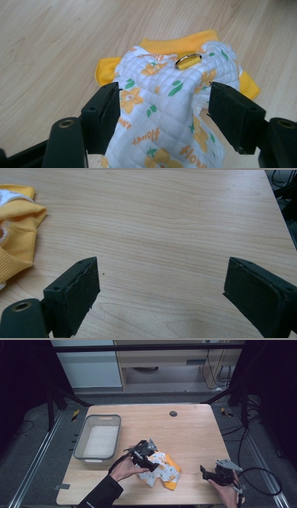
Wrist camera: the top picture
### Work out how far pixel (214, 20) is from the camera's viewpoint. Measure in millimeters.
Its depth is about 233 mm.

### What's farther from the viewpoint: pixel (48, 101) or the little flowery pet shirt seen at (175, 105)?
My answer is pixel (48, 101).

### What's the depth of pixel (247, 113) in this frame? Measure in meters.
0.068 m from the camera.

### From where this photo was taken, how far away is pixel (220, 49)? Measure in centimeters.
16.2 cm or so.

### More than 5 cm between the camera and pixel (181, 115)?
yes

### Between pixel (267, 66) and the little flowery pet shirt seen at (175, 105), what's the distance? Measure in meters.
Somewhere around 0.169 m.

